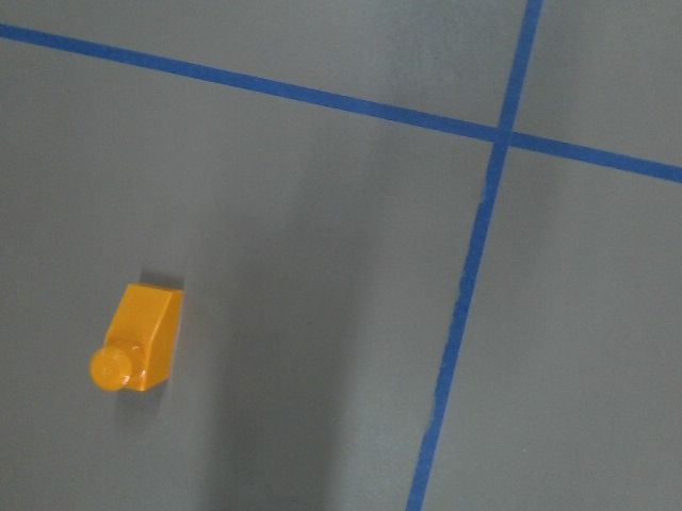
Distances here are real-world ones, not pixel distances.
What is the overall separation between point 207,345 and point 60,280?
117 millimetres

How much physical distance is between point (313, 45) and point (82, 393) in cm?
29.7

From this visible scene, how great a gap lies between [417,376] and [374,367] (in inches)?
1.17

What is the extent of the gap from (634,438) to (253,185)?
1.017 ft

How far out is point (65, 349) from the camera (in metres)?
0.354

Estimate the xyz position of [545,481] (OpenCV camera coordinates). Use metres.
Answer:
(0.137, 0.154, 0.332)

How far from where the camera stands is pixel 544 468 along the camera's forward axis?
0.332m

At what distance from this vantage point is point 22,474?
1.166 ft

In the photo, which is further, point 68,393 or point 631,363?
point 68,393

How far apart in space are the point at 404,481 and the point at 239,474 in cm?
11.5

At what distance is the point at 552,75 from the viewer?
333 millimetres

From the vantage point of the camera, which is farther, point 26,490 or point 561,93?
point 26,490

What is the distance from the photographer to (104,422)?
35.2 cm

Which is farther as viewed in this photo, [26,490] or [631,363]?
[26,490]

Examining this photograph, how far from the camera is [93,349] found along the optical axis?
352 mm

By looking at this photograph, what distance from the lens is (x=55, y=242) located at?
13.95 inches

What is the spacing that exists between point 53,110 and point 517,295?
0.353m

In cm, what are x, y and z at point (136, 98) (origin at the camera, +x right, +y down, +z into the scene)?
(-14.7, -11.1, 35.1)

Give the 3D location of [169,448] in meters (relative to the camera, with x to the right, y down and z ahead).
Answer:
(-0.122, 0.138, 0.349)

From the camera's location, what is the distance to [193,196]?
34.8cm

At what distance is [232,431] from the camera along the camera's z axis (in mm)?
346
